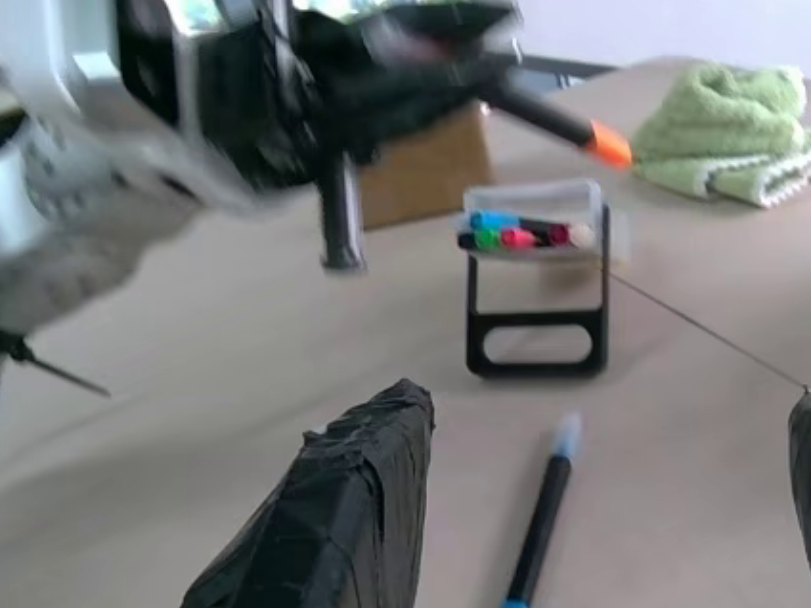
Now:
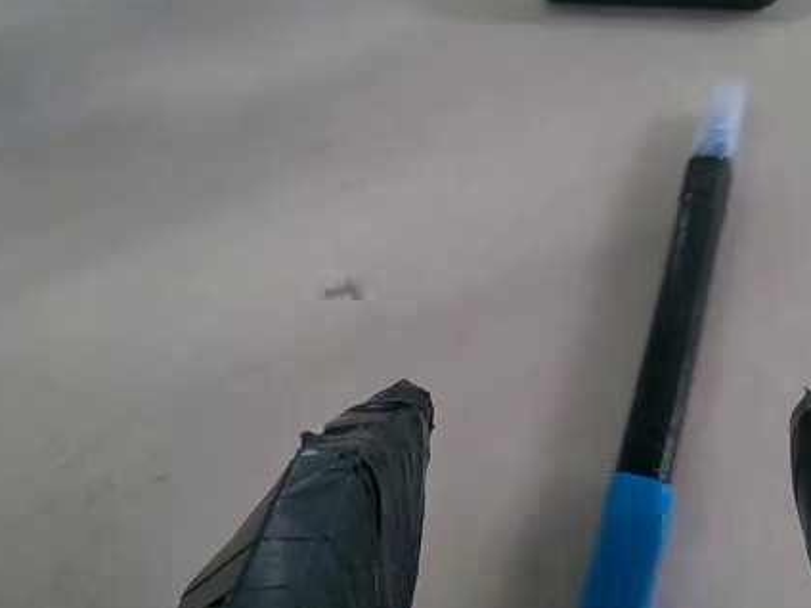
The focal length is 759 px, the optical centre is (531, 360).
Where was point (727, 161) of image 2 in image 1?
[570, 459]
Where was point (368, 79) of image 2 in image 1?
hidden
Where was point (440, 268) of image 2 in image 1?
[436, 527]
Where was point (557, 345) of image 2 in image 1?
[488, 557]
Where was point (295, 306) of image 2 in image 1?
hidden
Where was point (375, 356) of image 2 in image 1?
hidden
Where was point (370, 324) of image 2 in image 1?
hidden
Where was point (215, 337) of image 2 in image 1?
hidden
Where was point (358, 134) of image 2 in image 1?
hidden
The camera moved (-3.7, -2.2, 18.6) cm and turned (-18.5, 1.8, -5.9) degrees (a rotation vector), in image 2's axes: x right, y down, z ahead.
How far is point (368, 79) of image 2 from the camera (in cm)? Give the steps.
Same point in image 1: hidden, so can't triangulate
Estimated depth ≈ 20.8 cm
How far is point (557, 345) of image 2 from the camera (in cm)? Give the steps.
Same point in image 1: (488, 557)
Lens distortion: small
Corrected for the turn = (488, 557) rotated by (18.5, -1.8, 5.9) degrees = (458, 302)
Disparity in x = 458 - 557 = -99 px
Pixels from centre = 458 - 531 = -73 px
Depth = (focal length * move right - pixels from centre * move ahead) / disparity = (759 * (-3.7) - (-73) * 18.6) / (-99) = (-2808.3 - (-1357.8)) / (-99) = -1450.5 / (-99) = 14.7 cm
